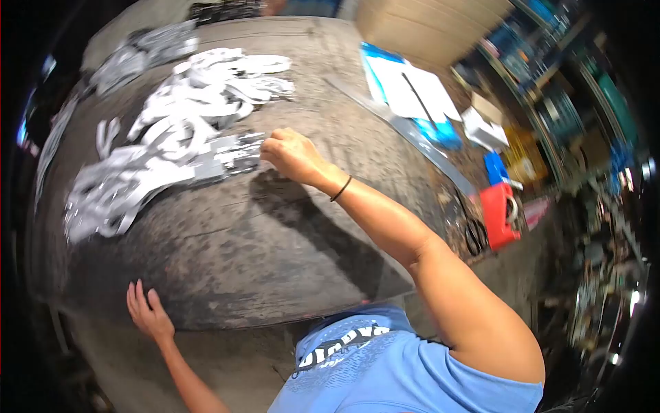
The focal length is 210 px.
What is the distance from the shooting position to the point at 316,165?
1.139 feet

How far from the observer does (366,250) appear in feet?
1.496

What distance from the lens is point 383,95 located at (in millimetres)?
609

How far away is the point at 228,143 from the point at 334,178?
28.6cm

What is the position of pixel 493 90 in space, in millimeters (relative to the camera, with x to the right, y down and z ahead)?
(1110, -826, 956)

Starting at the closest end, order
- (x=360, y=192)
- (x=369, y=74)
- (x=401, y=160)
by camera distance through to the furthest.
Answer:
(x=360, y=192)
(x=401, y=160)
(x=369, y=74)

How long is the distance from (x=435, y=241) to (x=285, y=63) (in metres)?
0.658

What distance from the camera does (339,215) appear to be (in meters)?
0.473

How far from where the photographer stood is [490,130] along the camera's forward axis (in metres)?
0.666

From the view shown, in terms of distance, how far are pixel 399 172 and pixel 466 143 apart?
40.3cm

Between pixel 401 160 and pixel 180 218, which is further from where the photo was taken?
pixel 401 160

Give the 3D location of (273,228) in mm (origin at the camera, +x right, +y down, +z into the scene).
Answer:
(-122, 38, 431)

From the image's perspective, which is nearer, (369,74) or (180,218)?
(180,218)

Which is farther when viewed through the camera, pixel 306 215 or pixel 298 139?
pixel 306 215

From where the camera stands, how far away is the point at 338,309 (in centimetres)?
40.7

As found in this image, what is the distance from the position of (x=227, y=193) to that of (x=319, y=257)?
244 mm

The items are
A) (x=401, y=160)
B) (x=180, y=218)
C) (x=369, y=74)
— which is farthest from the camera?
(x=369, y=74)

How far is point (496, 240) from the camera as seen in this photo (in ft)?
1.721

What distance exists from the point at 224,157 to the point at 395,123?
0.499 metres

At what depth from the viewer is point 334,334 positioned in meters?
0.351

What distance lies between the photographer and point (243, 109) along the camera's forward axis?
18.13 inches

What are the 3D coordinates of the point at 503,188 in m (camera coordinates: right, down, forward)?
(0.564, -0.071, 0.525)

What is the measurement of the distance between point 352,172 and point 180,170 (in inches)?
16.24
